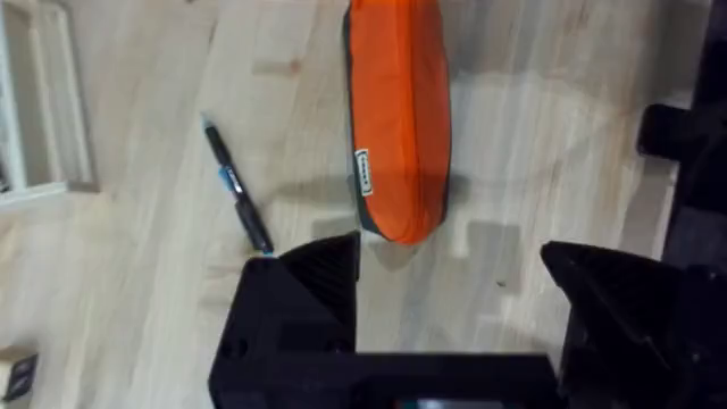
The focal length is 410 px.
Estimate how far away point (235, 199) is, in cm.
36.9
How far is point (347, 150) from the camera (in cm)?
37.6
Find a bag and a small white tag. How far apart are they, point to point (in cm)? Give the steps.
Bag: at (392, 27), depth ≈ 27.5 cm
Small white tag: at (361, 153), depth ≈ 31.0 cm
Offset in the image plane ≈ 8.2 cm
Depth offset = 31.0 − 27.5 = 3.5 cm
Straight-line distance = √(offset in the image plane² + depth offset²) = √(8.2² + 3.5²) = 8.9 cm
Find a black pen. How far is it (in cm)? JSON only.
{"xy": [248, 215], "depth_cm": 36.6}
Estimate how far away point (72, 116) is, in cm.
37.4
